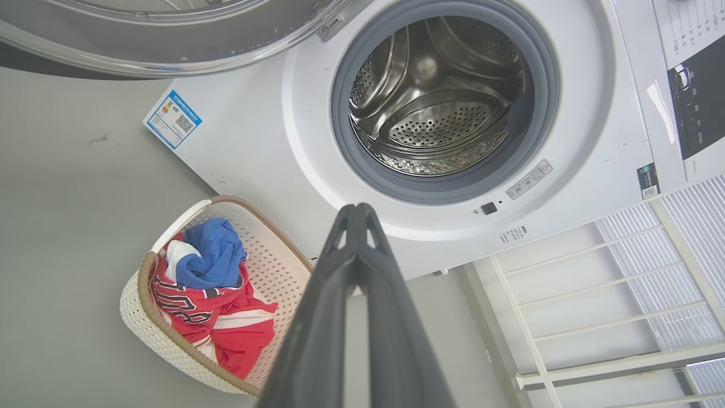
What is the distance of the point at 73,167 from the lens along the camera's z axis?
1.401 feet

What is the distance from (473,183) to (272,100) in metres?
0.38

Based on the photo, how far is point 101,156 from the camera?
1.527ft

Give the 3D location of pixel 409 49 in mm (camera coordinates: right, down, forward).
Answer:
(122, -404, 718)

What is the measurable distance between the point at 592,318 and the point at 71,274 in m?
2.12

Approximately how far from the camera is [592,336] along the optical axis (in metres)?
1.53

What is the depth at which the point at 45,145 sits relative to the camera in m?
0.41

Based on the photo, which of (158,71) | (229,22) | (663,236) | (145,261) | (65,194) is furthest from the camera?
(663,236)

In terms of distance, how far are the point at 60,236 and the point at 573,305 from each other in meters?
2.13

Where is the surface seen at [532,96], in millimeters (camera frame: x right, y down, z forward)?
(254, -161, 411)

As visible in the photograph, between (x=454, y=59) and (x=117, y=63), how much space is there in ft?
2.34

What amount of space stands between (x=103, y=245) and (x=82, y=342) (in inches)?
5.57

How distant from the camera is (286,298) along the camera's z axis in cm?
58.8

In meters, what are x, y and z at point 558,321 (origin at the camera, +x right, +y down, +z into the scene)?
(1.156, 0.693, 1.646)

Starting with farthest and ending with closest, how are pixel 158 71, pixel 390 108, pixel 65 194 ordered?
pixel 390 108, pixel 65 194, pixel 158 71

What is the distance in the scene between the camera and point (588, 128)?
0.41 meters

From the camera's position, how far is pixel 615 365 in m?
1.42

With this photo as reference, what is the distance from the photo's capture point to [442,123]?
2.632 ft

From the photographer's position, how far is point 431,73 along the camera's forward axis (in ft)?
2.45

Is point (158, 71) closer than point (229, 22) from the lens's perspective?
Yes

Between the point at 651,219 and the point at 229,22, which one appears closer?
the point at 229,22

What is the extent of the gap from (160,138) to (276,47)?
468 mm

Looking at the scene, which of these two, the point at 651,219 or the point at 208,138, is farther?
the point at 651,219
